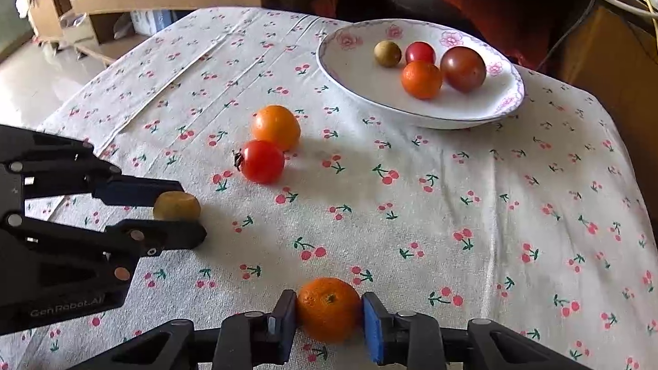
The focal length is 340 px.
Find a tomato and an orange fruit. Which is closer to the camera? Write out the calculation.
Tomato: pixel (259, 160), depth ≈ 20.9 cm
Orange fruit: pixel (328, 305), depth ≈ 12.9 cm
Comparison: 12.9 < 20.9
Answer: orange fruit
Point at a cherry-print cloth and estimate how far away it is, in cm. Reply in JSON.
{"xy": [519, 222], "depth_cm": 20.2}
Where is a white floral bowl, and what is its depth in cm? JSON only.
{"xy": [346, 58], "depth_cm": 29.7}
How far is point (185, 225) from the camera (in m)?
0.176
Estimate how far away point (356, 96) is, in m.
0.232
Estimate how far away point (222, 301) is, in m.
0.173
